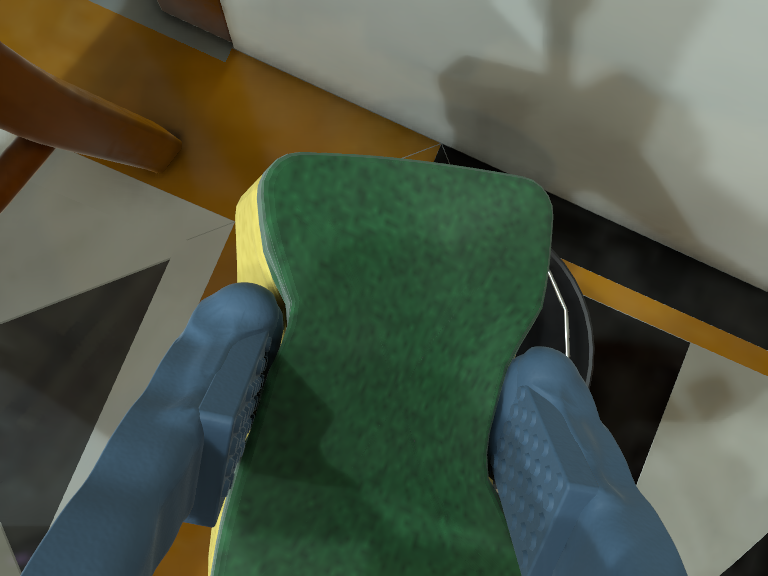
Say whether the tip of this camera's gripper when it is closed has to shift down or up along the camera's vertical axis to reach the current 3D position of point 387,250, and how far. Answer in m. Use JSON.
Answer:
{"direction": "up", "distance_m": 0.027}

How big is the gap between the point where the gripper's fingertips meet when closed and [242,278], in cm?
3.8

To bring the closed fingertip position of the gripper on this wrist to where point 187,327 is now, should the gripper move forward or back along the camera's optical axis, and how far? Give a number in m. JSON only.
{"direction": "back", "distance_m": 0.019}

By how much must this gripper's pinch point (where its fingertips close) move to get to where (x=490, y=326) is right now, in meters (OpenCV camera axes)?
(0.021, -0.011, -0.002)

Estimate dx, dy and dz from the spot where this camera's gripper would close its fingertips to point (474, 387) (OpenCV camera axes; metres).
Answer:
(0.018, 0.001, -0.005)

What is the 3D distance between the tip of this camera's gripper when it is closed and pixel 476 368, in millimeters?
19

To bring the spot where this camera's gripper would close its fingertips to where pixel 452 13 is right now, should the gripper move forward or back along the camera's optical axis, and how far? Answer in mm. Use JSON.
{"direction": "forward", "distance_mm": 217}

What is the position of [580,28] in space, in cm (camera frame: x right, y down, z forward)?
(9.6, -12.7, 31.7)

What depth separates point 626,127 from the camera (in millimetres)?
397

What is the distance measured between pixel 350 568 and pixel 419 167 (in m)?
0.079

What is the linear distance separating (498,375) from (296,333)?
41 millimetres

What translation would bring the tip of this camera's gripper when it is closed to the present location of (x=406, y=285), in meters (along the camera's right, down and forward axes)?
(0.004, -0.020, -0.005)

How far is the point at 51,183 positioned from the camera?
52.8 centimetres

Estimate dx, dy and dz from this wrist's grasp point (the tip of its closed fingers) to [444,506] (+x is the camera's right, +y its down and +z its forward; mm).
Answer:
(11, 23, -8)

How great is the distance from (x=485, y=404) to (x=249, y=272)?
0.056 m

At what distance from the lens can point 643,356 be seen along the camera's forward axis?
581 mm

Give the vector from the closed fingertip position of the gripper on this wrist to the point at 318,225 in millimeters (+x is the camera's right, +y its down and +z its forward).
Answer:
(-13, -31, -12)

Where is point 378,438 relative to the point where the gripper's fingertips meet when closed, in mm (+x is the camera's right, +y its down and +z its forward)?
(-1, 10, -9)

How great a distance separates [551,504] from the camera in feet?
0.337

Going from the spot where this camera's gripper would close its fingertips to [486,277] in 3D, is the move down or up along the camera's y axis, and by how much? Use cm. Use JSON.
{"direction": "up", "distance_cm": 2.1}
